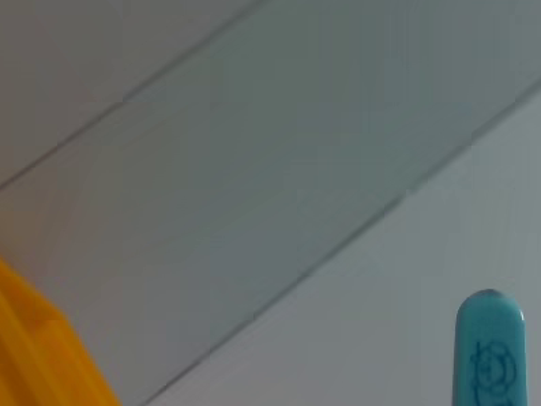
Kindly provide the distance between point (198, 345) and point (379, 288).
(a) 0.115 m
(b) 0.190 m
b
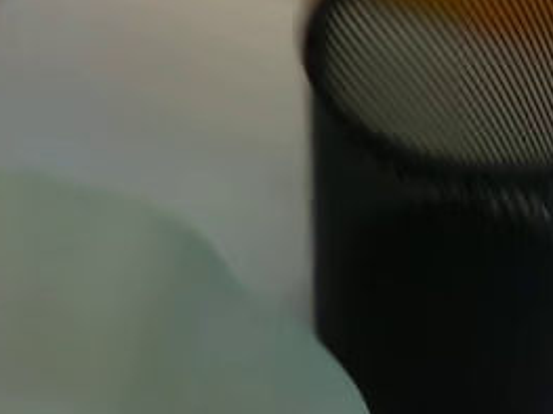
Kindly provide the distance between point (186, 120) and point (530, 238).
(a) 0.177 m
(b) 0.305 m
a
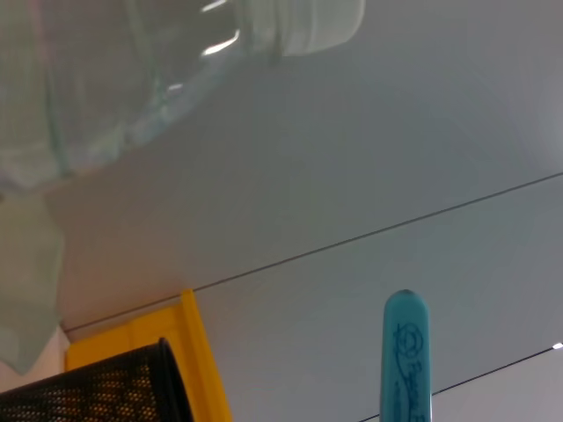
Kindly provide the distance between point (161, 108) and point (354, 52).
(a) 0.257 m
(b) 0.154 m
b
